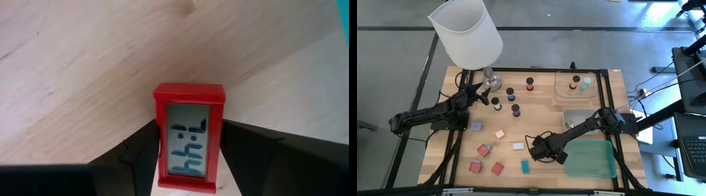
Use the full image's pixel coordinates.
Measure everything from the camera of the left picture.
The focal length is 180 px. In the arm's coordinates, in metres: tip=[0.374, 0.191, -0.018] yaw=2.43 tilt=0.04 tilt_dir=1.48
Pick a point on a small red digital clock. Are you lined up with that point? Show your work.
Small red digital clock: at (189, 143)
Where the gripper would land: (191, 127)
Gap right in the image ≈ -0.003 m
Gap up in the image ≈ 0.000 m
Image right, in the arm's axes = (cos(yaw), sin(yaw)) = (cos(2.43), sin(2.43)) = (-0.757, 0.653)
Image up, in the arm's axes = (-sin(yaw), cos(yaw)) = (-0.653, -0.757)
Move = gap right × image right + gap up × image up = -0.003 × (-0.757, 0.653) + 0.000 × (-0.653, -0.757) = (0.002, -0.002) m
Goal = tip + move = (0.374, 0.191) + (0.002, -0.002) = (0.376, 0.189) m
Distance to move = √(0.002² + (-0.002)²) = 0.003 m
Lined up (within 0.02 m)? 0.003 < 0.02, so yes
